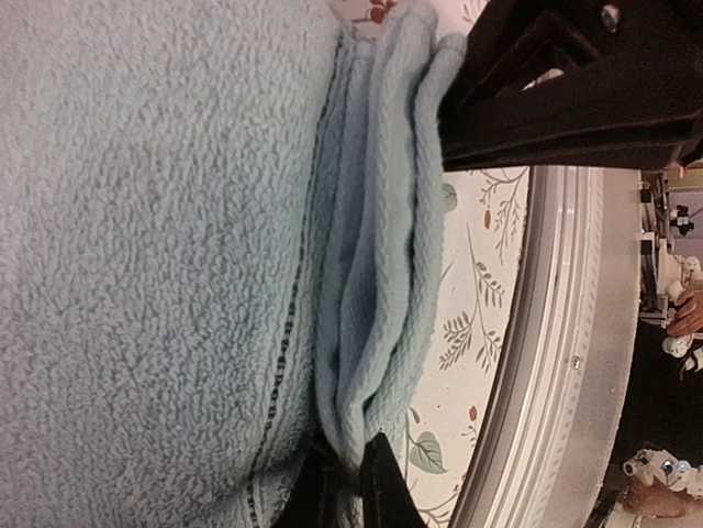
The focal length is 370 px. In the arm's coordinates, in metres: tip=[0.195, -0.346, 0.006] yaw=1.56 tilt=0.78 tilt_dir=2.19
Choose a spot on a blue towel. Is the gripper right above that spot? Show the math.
Blue towel: at (221, 167)
Spot straight below the gripper: (347, 446)
Gap right in the picture: about -0.033 m
Gap up in the picture: about 0.071 m
Picture right, in the arm's axes = (cos(yaw), sin(yaw)) = (cos(1.56), sin(1.56)) = (0.011, 1.000)
Picture up, in the arm's axes = (-sin(yaw), cos(yaw)) = (-1.000, 0.011)
Move = gap right * picture right + gap up * picture up = -0.033 * (0.011, 1.000) + 0.071 * (-1.000, 0.011) = (-0.071, -0.032) m
New position = tip + move = (0.195, -0.346) + (-0.071, -0.032) = (0.124, -0.378) m
Length of the move = sqrt((-0.071)^2 + (-0.032)^2) = 0.078 m
Lined up (within 0.02 m)? 0.078 >= 0.02, so no
